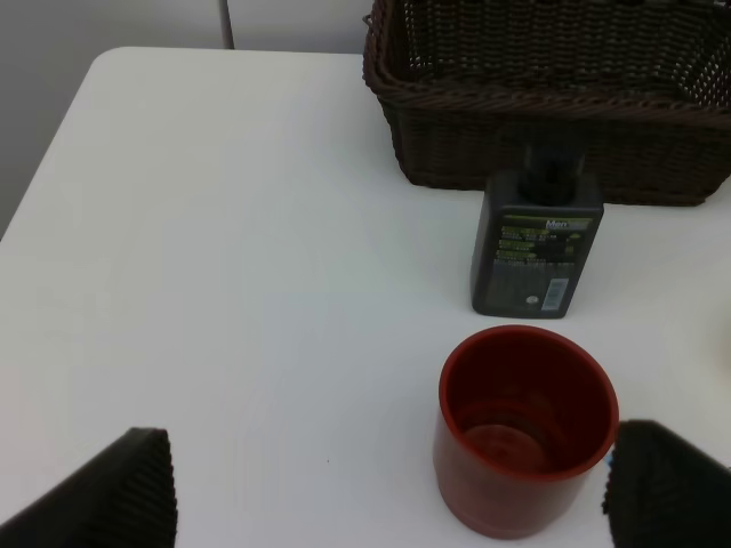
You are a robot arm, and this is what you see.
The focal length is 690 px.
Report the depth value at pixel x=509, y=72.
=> About 62.4 cm.
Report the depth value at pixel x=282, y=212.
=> About 51.4 cm.
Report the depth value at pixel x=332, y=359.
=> About 43.0 cm.
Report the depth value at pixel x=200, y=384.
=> About 41.7 cm.
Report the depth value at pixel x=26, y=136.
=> About 82.1 cm.
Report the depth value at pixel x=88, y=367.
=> About 42.5 cm.
